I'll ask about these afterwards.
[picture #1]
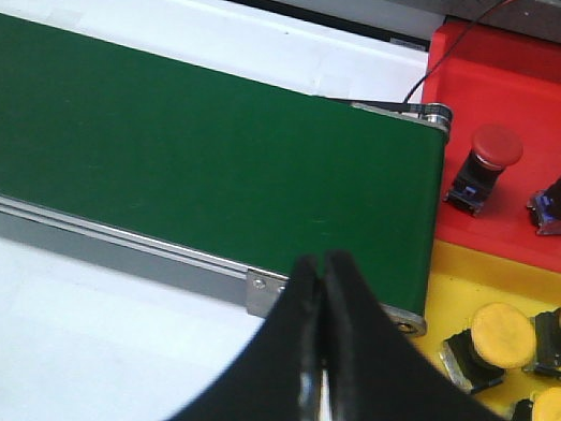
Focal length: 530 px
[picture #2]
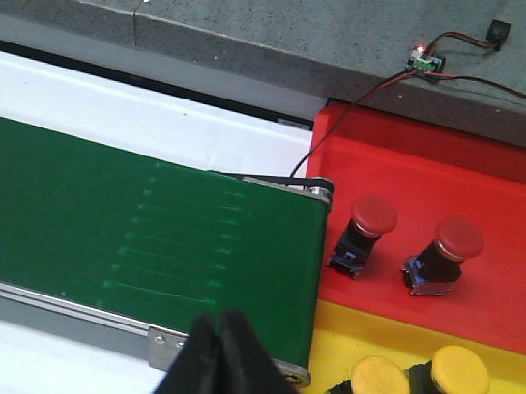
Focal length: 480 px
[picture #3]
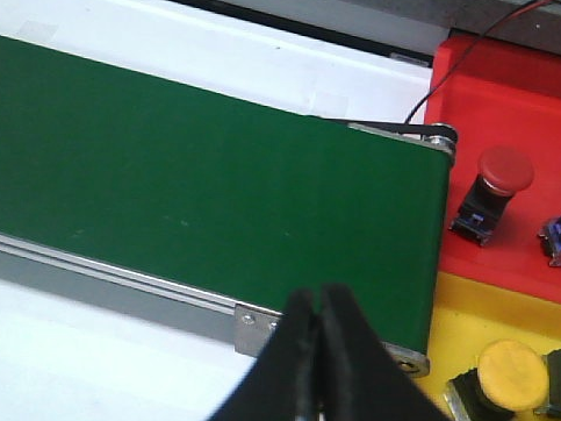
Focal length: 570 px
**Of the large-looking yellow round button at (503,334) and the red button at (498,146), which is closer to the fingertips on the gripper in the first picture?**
large-looking yellow round button

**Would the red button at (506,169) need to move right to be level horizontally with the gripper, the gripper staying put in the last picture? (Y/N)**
N

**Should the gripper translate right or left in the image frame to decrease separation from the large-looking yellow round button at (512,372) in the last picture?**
right

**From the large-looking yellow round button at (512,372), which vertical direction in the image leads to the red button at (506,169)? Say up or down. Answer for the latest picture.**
up

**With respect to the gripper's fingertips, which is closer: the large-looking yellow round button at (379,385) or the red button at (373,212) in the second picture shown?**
large-looking yellow round button

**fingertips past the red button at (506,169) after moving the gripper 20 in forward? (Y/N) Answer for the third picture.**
Y

